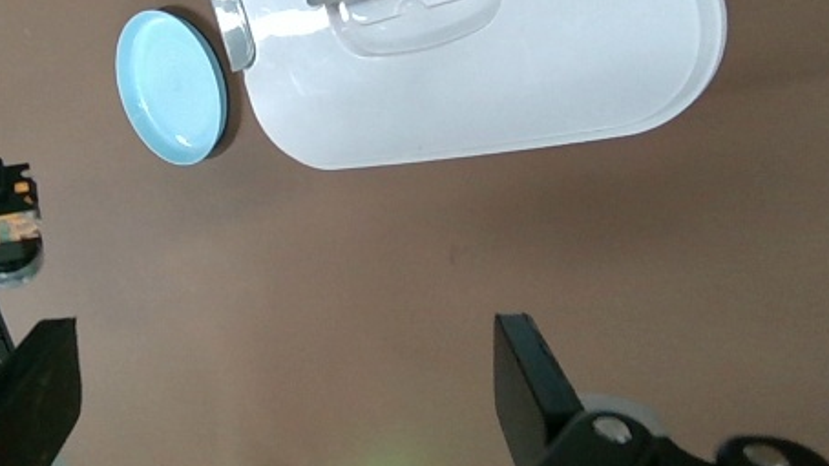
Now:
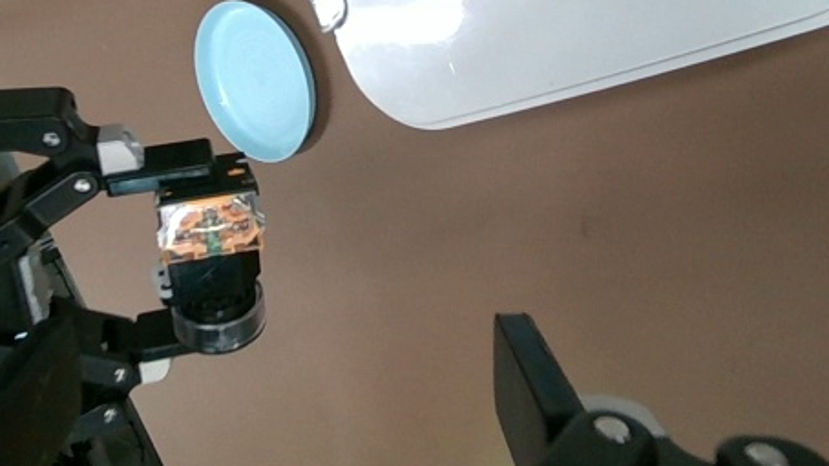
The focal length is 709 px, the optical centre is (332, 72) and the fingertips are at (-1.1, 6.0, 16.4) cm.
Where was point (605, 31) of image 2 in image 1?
[467, 111]
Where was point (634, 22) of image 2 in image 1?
[490, 107]
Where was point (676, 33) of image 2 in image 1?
[522, 122]
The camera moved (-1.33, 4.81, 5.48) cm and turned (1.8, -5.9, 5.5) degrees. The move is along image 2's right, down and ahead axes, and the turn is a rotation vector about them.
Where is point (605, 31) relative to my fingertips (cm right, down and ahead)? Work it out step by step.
Same point in image 1: (467, 111)
Lens distortion: small
Without the rotation = (467, 111) rotated by (-1.8, 5.9, -5.5) degrees = (549, 118)
Disparity in y = 118 − 31 = 87 px
Pixels from centre = 118 − 72 = 46 px
Depth = (focal length × move down − pixels from centre × move ahead) ÷ disparity = (709 × 4.81 − 46 × 5.48) ÷ 87 = (3410.29 − 252.08) ÷ 87 = 3158.21 ÷ 87 = 36.3 cm
Right of the camera = (x − centre x) × depth ÷ focal length = (605 − 332) × 36.3 ÷ 709 = 14.0 cm
Down from the camera = (y − centre y) × depth ÷ focal length = (31 − 72) × 36.3 ÷ 709 = -2.1 cm
Offset = (right, down, depth) − fingertips = (14.0, -2.1, 36.3) − (-1.1, 6.0, 16.4) = (15.1, -8.1, 19.9) cm
If I closed now, would that point be between the fingertips? no
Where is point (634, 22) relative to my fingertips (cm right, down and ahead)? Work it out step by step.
Same point in image 1: (490, 107)
Lens distortion: small
Without the rotation = (490, 107) rotated by (-1.8, 5.9, -5.5) degrees = (573, 111)
Disparity in y = 111 − 22 = 89 px
Pixels from centre = 111 − 72 = 39 px
Depth = (focal length × move down − pixels from centre × move ahead) ÷ disparity = (709 × 4.81 − 39 × 5.48) ÷ 89 = (3410.29 − 213.72) ÷ 89 = 3196.57 ÷ 89 = 35.9 cm
Right of the camera = (x − centre x) × depth ÷ focal length = (634 − 332) × 35.9 ÷ 709 = 15.3 cm
Down from the camera = (y − centre y) × depth ÷ focal length = (22 − 72) × 35.9 ÷ 709 = -2.5 cm
Offset = (right, down, depth) − fingertips = (15.3, -2.5, 35.9) − (-1.1, 6.0, 16.4) = (16.4, -8.5, 19.5) cm
If I closed now, would that point be between the fingertips? no
